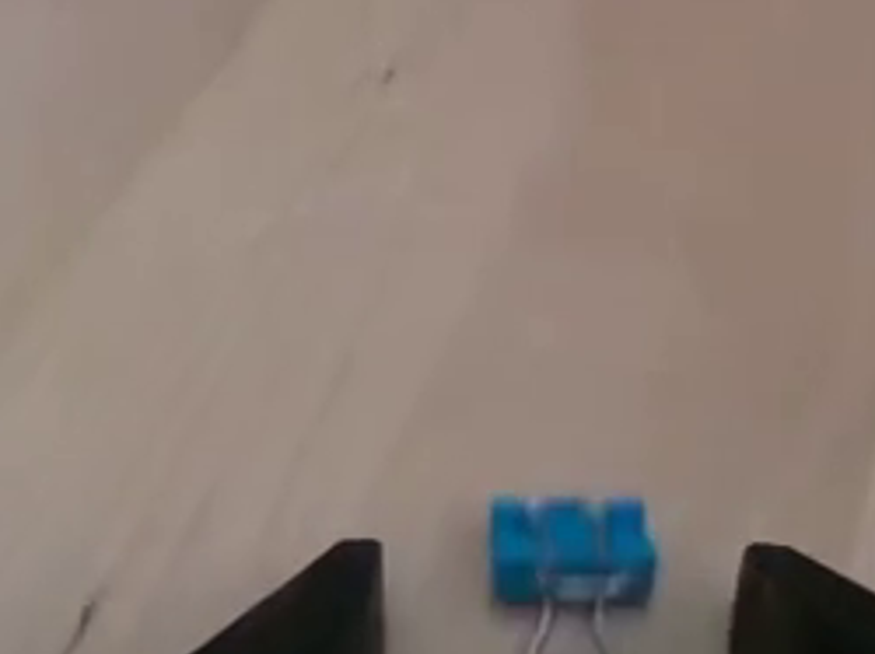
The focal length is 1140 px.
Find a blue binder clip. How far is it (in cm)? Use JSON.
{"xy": [568, 547], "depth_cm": 10.9}
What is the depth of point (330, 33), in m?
0.156
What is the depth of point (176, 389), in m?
0.124
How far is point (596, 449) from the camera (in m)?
0.119
